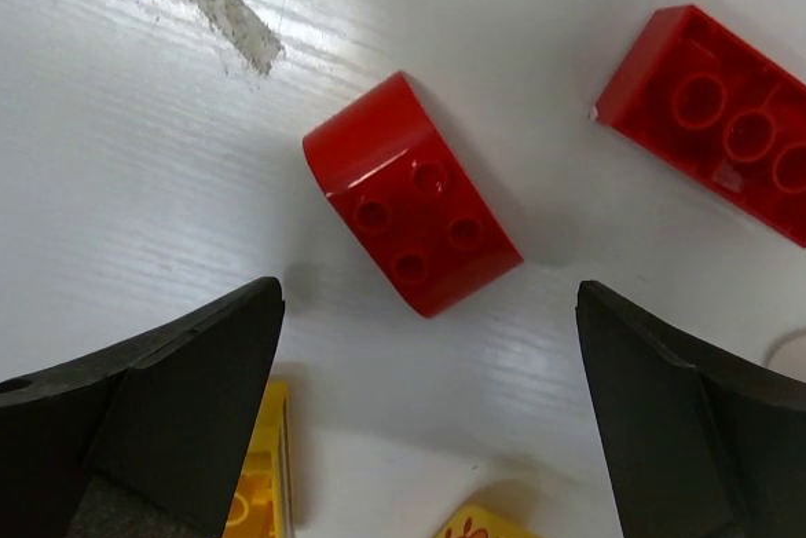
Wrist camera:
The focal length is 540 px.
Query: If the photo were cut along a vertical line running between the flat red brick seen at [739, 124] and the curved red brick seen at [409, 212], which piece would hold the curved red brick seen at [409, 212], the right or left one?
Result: left
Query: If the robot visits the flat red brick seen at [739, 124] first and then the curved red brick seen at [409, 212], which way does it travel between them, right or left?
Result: left
